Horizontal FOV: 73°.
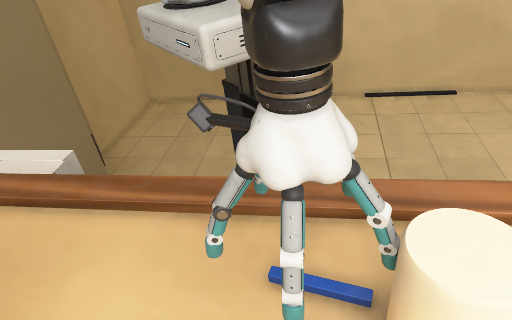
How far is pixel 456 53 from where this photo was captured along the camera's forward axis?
8.607 ft

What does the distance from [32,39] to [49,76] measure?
0.543ft

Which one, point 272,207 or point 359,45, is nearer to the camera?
point 272,207

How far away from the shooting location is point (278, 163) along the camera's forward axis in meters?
0.258

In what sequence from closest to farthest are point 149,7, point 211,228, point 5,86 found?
point 211,228 < point 149,7 < point 5,86

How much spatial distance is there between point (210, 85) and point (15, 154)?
230.9 centimetres

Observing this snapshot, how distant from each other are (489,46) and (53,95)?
287.9 centimetres

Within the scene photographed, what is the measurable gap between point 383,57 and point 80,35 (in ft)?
7.307

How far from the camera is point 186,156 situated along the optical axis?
2.437 metres

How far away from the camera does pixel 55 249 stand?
1.671 ft

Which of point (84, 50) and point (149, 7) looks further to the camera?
point (84, 50)

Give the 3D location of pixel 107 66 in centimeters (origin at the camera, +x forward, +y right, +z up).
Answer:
(263.6, -113.1, 71.2)

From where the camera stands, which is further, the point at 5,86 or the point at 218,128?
the point at 218,128

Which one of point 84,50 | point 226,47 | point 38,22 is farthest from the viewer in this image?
point 84,50

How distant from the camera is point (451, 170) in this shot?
1995 millimetres

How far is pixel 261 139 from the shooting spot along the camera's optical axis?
263mm

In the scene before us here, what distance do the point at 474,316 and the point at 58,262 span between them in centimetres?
49.7

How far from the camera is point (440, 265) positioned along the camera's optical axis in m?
0.248

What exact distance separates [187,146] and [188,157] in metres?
0.154

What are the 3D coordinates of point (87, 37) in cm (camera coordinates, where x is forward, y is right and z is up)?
(241.4, -117.5, 85.4)

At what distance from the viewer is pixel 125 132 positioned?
9.340 ft

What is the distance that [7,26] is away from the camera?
1367mm

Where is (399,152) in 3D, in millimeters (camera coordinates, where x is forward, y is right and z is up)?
(2196, 910, 48)
